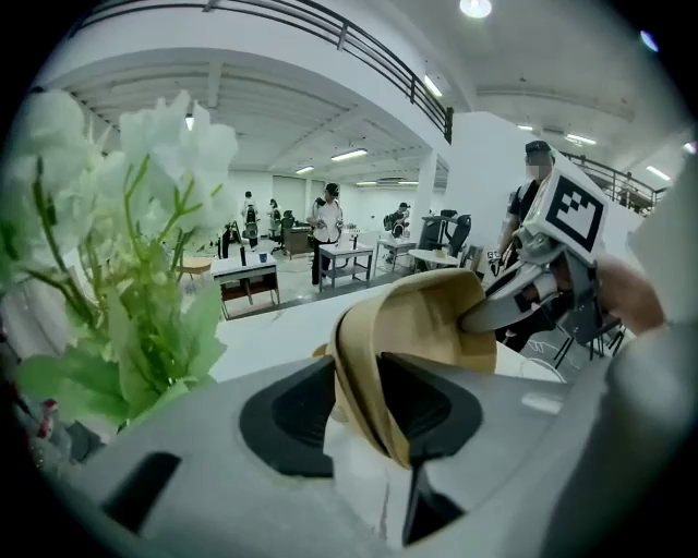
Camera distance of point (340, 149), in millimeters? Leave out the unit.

3666

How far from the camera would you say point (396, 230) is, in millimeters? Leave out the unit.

3119

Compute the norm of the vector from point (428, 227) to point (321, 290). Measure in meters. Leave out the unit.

1.986

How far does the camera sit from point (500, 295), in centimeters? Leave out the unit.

12.7

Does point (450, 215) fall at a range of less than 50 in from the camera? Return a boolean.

False

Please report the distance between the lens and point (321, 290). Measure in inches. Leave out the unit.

95.7

